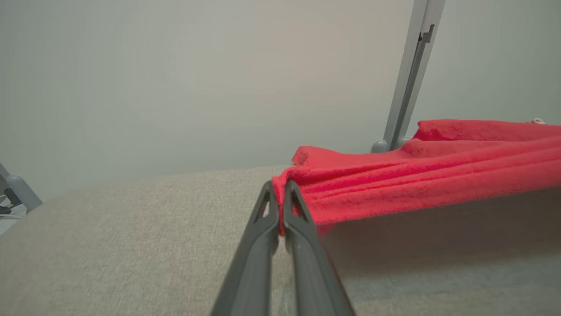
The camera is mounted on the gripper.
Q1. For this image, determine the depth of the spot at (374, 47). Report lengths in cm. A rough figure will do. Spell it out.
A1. Forty-seven centimetres

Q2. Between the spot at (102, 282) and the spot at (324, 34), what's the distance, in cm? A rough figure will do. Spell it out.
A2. Fifty centimetres

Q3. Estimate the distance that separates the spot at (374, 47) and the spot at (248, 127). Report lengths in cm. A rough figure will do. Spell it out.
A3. Thirty-two centimetres

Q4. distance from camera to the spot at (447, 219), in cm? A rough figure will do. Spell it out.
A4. Twenty centimetres

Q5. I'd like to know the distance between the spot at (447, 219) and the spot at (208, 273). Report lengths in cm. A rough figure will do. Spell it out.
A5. Twenty-one centimetres

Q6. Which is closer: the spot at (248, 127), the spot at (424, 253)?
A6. The spot at (424, 253)

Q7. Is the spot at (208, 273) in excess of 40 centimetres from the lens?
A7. No

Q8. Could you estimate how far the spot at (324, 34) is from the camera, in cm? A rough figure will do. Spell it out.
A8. Forty-five centimetres

